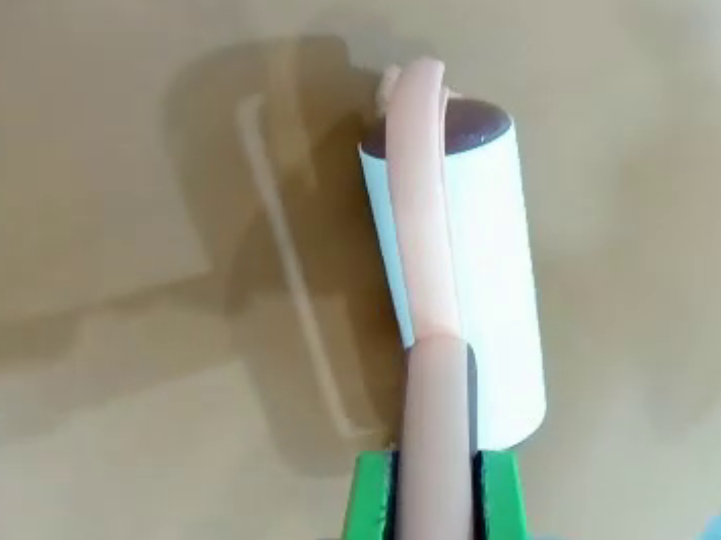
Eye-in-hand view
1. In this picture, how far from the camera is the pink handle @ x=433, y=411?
14.8cm.
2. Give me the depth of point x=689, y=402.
41.4cm.
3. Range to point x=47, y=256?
15.7cm.
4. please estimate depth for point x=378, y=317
22.7cm.
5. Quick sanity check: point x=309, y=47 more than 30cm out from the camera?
No.
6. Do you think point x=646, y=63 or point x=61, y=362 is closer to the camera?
Point x=61, y=362.
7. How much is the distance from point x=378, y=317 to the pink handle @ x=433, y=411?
8.2cm.
